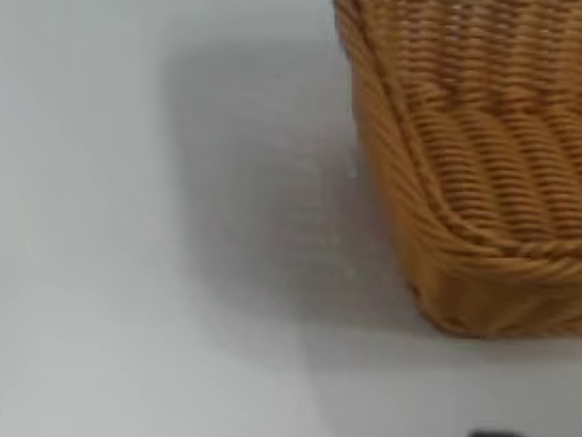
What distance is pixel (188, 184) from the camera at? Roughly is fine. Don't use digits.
Fifty-one centimetres.

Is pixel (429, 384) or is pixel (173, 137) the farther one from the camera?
Pixel (173, 137).

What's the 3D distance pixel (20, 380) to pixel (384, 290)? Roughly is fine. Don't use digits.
Sixteen centimetres.

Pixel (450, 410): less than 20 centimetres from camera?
No.

